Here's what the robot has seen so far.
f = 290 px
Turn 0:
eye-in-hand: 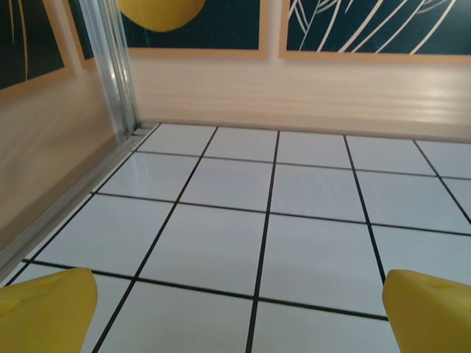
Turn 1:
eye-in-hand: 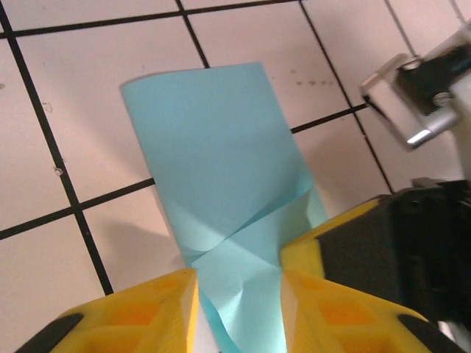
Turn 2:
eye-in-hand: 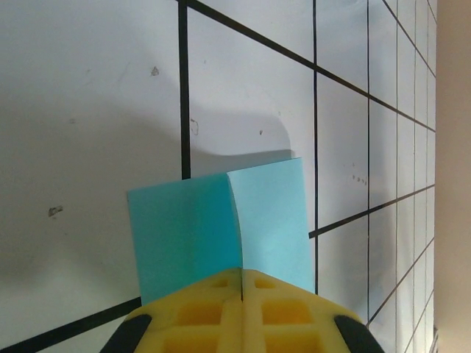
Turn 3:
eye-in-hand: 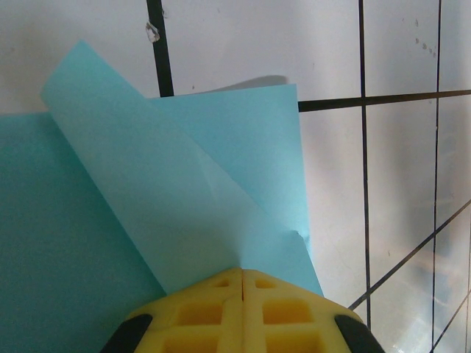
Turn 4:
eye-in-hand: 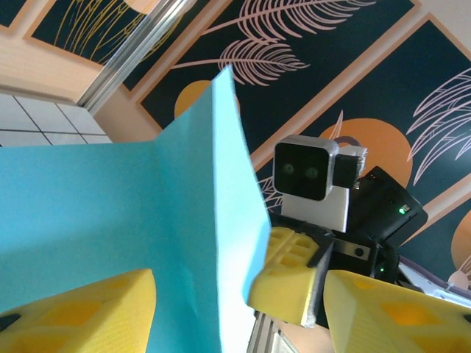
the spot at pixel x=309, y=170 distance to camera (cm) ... 20.8
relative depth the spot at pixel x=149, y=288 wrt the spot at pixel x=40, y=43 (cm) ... -48.9
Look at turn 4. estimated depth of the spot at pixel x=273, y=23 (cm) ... 68.5
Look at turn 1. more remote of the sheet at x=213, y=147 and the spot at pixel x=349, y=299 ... sheet at x=213, y=147
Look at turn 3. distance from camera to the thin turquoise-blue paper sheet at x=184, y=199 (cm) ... 8.0
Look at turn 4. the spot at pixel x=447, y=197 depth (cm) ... 63.8
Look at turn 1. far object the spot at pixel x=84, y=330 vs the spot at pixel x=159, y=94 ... spot at pixel x=159, y=94
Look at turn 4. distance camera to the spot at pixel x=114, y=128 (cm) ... 81.7
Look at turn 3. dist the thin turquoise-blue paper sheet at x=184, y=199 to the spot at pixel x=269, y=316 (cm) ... 3.7
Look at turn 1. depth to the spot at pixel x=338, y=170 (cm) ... 20.5
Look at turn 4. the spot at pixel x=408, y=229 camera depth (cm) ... 27.1
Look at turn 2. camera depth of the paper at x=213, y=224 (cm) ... 11.0
